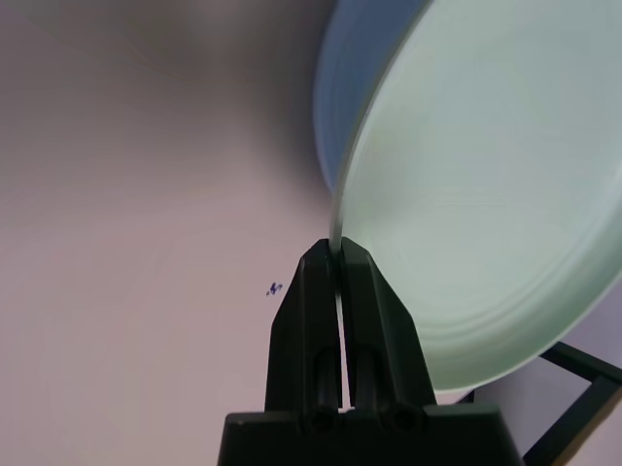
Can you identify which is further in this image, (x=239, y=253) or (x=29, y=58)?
(x=239, y=253)

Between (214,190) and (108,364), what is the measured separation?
0.105 metres

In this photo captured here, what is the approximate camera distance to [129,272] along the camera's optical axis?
0.188 metres

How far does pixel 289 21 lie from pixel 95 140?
112mm

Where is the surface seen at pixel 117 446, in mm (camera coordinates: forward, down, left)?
(209, 119, 105)

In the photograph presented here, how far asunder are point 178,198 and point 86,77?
0.065 meters

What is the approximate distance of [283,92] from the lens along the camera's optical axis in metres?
0.205

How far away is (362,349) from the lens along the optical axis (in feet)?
0.274

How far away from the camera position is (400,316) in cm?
9.2

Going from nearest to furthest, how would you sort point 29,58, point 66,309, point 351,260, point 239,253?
point 351,260 < point 29,58 < point 66,309 < point 239,253

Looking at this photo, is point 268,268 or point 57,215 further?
point 268,268

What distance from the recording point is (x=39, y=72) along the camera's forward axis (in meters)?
0.148

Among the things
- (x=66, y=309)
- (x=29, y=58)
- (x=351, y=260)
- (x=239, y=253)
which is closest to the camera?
(x=351, y=260)

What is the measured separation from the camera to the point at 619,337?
39.66 inches

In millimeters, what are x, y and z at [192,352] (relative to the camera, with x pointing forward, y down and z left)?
(219, 70, 66)

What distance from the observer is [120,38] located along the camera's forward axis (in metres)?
0.159

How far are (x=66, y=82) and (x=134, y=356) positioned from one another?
13.6cm

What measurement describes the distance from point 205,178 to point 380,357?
0.144 metres

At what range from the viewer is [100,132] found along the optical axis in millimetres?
165

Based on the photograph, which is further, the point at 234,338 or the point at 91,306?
the point at 234,338

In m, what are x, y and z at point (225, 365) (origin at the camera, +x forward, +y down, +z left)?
(0.234, 0.082, 0.050)

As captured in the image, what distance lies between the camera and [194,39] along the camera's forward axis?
175 mm

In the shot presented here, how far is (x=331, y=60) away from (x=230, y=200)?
9.7 cm
